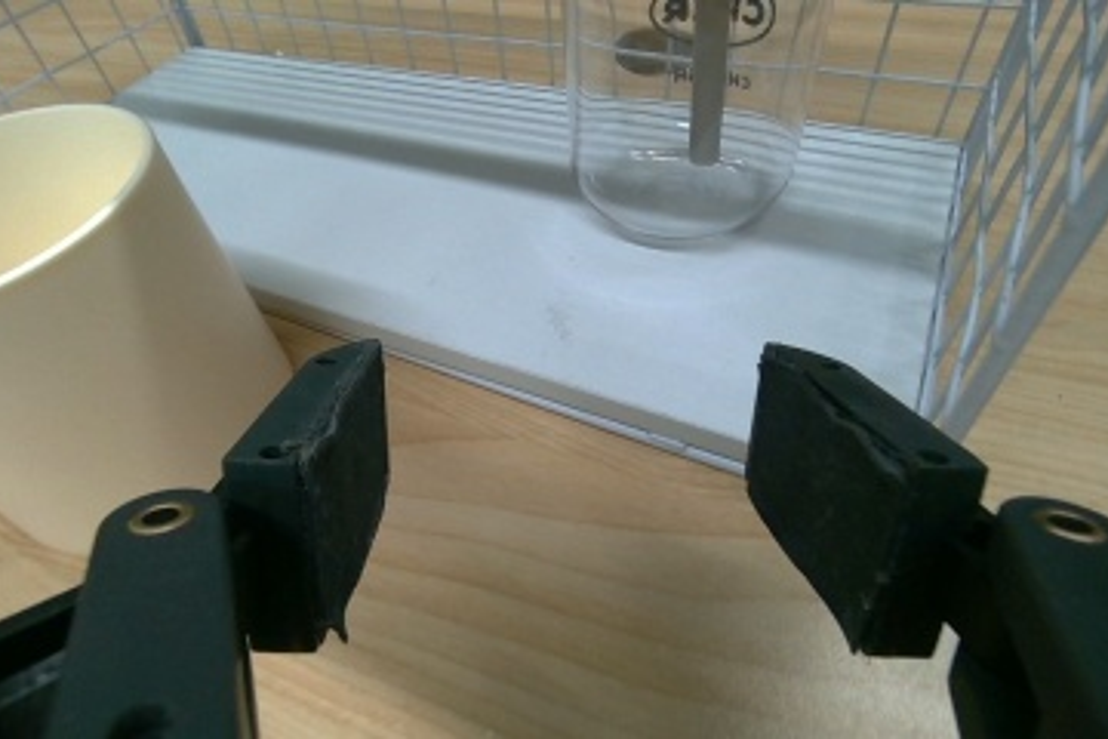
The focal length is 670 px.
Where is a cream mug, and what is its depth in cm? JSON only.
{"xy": [75, 361], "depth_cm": 13.6}
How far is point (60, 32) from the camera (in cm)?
46.2
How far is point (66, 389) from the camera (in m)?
0.138
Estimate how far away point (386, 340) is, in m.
0.213
